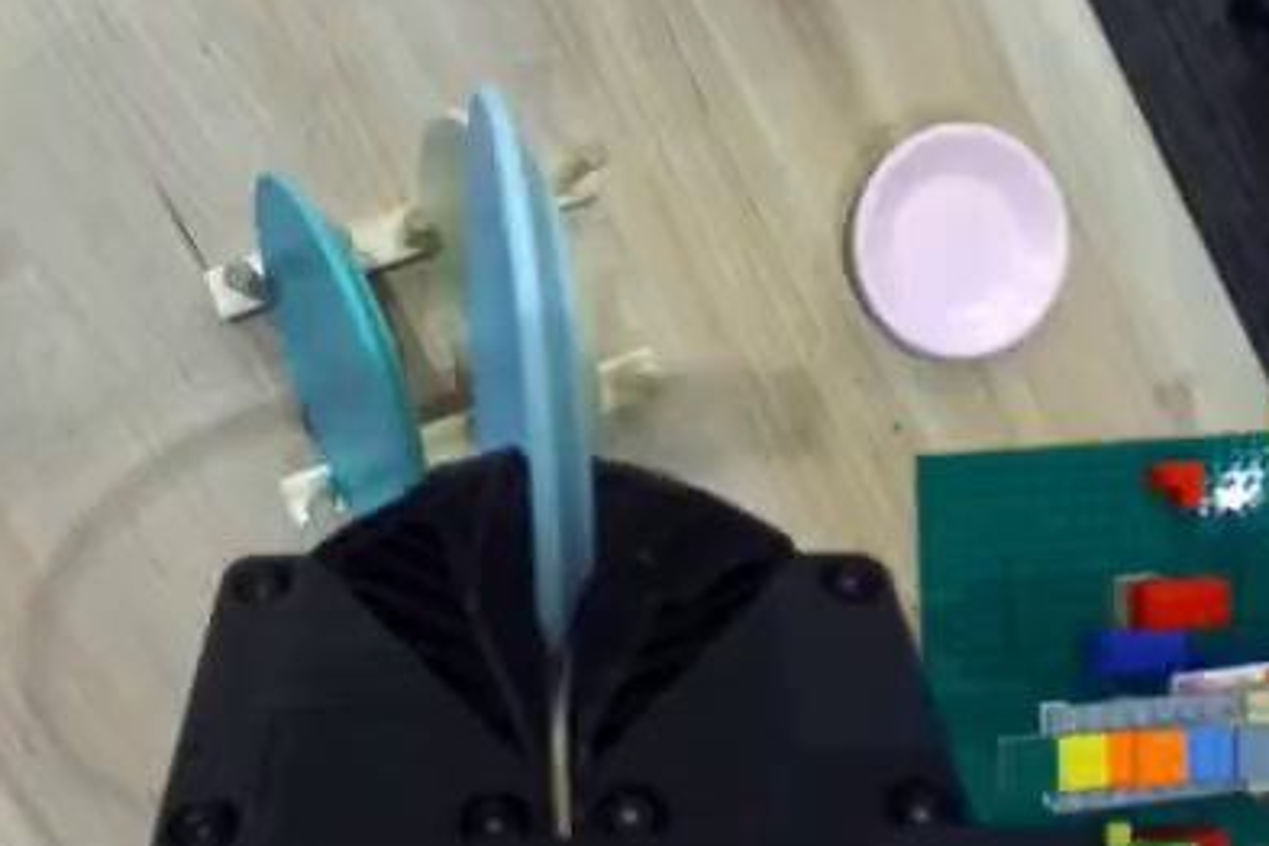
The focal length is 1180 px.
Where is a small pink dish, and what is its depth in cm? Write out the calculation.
Position in the image: (960, 243)
Endpoints: (957, 124), (957, 356)
Size in the image = 356 - 124 = 232 px
Physical size ≈ 7.9 cm
Distance from the camera = focal length × physical size / size in the image = 1180 × 7.9 / 232 = 40.2 cm
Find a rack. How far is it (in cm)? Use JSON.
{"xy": [618, 379], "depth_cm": 38.6}
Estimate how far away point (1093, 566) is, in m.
0.43
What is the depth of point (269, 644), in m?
0.14
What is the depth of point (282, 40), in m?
0.37
